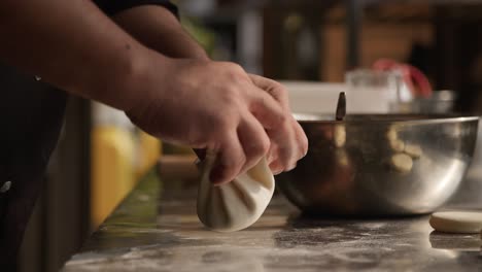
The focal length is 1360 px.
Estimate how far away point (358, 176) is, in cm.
165.5
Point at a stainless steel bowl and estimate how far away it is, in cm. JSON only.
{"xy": [381, 164], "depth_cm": 165.1}
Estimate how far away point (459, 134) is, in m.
1.690
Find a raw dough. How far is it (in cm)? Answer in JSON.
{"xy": [234, 198], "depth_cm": 149.9}
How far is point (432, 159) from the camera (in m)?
1.666
